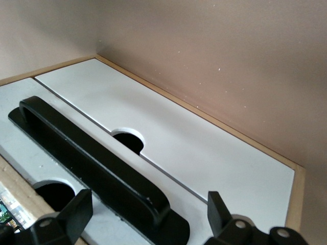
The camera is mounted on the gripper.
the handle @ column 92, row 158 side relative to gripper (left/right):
Left.
